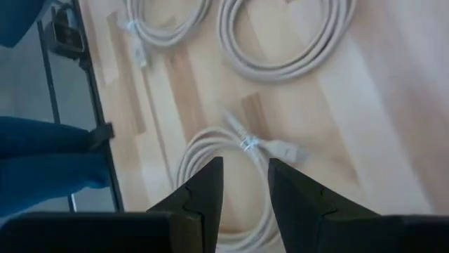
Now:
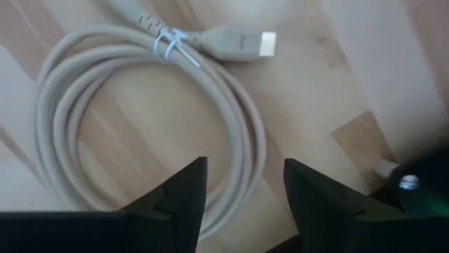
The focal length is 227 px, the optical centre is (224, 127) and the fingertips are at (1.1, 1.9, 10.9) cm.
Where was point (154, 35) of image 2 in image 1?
[242, 139]
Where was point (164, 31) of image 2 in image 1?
[247, 138]
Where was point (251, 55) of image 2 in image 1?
[290, 160]
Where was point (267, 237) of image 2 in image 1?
out of view
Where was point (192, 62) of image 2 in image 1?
[255, 158]
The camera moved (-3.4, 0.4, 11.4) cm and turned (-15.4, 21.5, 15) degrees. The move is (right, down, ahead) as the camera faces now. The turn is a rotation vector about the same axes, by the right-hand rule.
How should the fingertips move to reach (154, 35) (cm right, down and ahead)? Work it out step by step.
Match in image 1: (242, 139)
Lens distortion: small
Without the rotation = (242, 139) rotated by (15.4, -21.5, -15) degrees = (149, 83)
Disparity in y = 83 - 35 = 48 px
Pixels from centre = 83 - 127 = -44 px
Depth = (focal length * move down - pixels from centre * move ahead) / disparity = (227 * 0.4 - (-44) * 11.4) / 48 = (90.8 - (-501.6)) / 48 = 592.4 / 48 = 12.3 cm
Right of the camera = (x - centre x) * depth / focal length = (154 - 224) * 12.3 / 227 = -3.8 cm
Down from the camera = (y - centre y) * depth / focal length = (35 - 127) * 12.3 / 227 = -5.0 cm
Offset = (right, down, depth) - fingertips = (-3.8, -5.0, 12.3) - (1.1, 1.9, 10.9) = (-4.9, -6.9, 1.4) cm
Between the fingers? no
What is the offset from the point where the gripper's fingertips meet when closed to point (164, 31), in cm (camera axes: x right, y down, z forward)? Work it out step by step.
Match in image 1: (247, 138)
Lens distortion: small
Without the rotation = (247, 138) rotated by (15.4, -21.5, -15) degrees = (154, 80)
Disparity in y = 80 - 31 = 49 px
Pixels from centre = 80 - 127 = -47 px
Depth = (focal length * move down - pixels from centre * move ahead) / disparity = (227 * 0.4 - (-47) * 11.4) / 49 = (90.8 - (-535.8)) / 49 = 626.6 / 49 = 12.8 cm
Right of the camera = (x - centre x) * depth / focal length = (164 - 224) * 12.8 / 227 = -3.4 cm
Down from the camera = (y - centre y) * depth / focal length = (31 - 127) * 12.8 / 227 = -5.4 cm
Offset = (right, down, depth) - fingertips = (-3.4, -5.4, 12.8) - (1.1, 1.9, 10.9) = (-4.5, -7.3, 1.9) cm
Between the fingers? no
